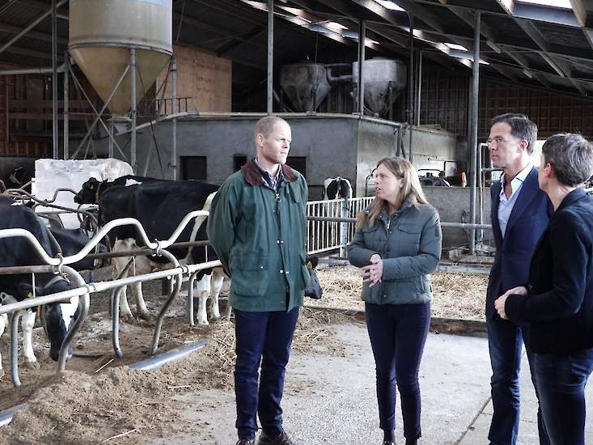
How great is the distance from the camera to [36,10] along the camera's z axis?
24.1 metres

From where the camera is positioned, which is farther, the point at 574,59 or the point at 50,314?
the point at 574,59

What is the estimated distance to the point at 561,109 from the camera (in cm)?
2917

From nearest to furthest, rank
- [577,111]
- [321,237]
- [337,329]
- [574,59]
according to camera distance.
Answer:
[337,329]
[321,237]
[574,59]
[577,111]

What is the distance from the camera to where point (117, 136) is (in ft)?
73.5

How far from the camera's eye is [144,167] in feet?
69.0

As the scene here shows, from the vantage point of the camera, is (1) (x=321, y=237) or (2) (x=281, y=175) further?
(1) (x=321, y=237)

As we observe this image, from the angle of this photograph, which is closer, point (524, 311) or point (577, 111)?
point (524, 311)

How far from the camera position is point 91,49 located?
1515 cm

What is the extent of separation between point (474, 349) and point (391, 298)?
2.83 meters

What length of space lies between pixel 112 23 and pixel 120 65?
99 centimetres

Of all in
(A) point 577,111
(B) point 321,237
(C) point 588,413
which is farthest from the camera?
(A) point 577,111

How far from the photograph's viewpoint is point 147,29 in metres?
15.2

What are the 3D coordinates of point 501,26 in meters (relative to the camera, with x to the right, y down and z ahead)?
(4.61, -4.40, 15.35)

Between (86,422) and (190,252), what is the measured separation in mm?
3714

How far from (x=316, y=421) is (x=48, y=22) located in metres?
24.5

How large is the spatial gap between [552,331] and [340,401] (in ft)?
7.11

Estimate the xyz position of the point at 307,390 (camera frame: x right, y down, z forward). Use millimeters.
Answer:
(80, 1191, 4848)

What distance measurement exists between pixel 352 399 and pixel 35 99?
87.1 feet

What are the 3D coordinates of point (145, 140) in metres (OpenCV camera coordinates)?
(-4.79, -2.60, 21.60)

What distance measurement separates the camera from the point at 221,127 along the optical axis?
1999cm

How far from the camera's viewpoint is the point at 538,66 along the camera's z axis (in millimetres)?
22496

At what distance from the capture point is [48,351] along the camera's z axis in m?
6.07
